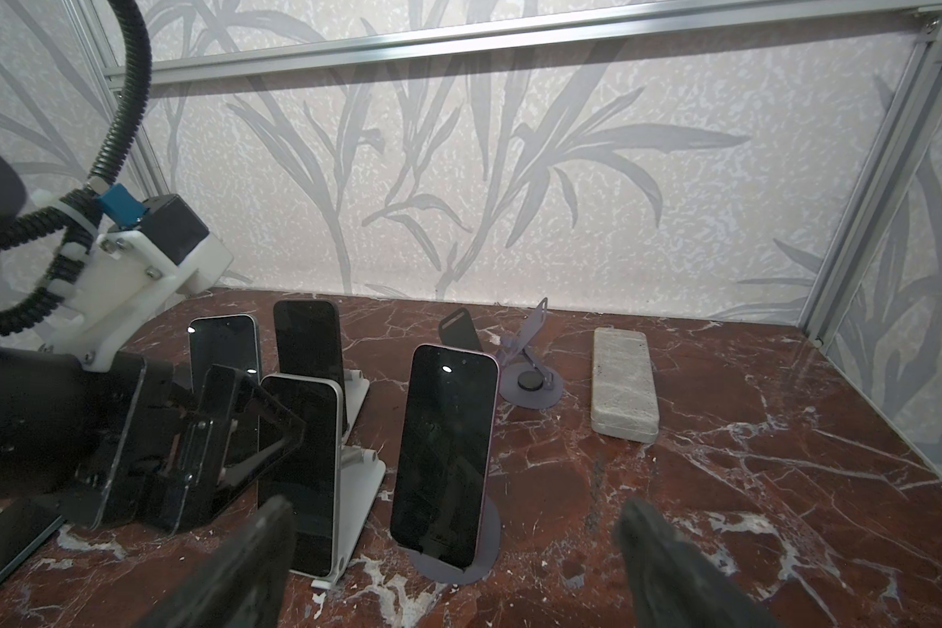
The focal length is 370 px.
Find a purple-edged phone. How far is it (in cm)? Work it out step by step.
Location: (455, 378)
Endpoints: (400, 450), (487, 462)
Span in the image = √((487 − 400)² + (462 − 450)²) = 88 px
True span ≈ 6.9 cm
Distance = focal length × true span / span in the image = 370 × 6.9 / 88 = 29.0 cm
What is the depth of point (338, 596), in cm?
29.3
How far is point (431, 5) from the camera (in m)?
0.522
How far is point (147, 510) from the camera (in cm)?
15.7
